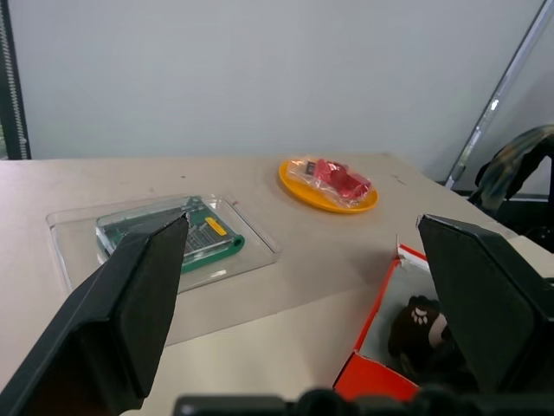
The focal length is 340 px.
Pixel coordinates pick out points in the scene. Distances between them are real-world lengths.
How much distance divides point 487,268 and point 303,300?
1.123ft

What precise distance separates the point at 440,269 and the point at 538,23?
1.418 meters

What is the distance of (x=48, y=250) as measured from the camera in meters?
0.371

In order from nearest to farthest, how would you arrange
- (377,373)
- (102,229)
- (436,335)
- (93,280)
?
(93,280), (377,373), (436,335), (102,229)

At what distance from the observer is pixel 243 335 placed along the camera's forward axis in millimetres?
340

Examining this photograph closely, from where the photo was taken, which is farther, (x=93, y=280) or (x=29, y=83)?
(x=29, y=83)

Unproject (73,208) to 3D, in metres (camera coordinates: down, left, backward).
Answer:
(-0.001, 0.263, -0.437)

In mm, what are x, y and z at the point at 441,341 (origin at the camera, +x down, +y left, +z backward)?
(119, -147, -305)

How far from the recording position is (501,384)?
68mm

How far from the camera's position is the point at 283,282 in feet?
1.360

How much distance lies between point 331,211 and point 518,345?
1.696 ft

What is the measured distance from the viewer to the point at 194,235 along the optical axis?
0.409 meters

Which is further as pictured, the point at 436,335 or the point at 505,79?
the point at 505,79

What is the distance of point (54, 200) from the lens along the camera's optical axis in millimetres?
442

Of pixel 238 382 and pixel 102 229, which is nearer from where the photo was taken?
pixel 238 382

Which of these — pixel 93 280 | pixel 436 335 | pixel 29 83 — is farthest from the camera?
pixel 29 83

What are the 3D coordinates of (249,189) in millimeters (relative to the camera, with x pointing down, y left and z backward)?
(-34, 47, -586)

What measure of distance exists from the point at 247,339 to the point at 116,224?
20.5 centimetres

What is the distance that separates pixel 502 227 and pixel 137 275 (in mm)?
804

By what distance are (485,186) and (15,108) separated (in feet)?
4.213

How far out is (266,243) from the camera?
46.7 centimetres

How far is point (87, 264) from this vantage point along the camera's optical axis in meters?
0.366

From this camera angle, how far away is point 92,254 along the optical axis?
0.379m
